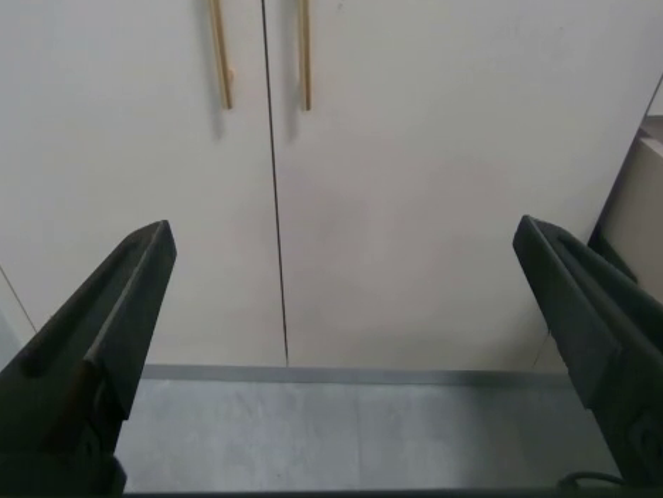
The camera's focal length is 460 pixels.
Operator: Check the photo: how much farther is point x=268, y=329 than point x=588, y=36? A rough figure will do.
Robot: 0.25 m
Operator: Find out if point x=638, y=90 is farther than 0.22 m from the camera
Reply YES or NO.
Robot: YES
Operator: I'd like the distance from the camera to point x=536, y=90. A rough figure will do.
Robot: 0.50 m
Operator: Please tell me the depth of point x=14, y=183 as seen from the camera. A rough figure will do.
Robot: 0.54 m
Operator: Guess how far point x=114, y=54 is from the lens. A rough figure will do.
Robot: 0.46 m
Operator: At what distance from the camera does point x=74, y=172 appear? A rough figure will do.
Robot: 0.54 m
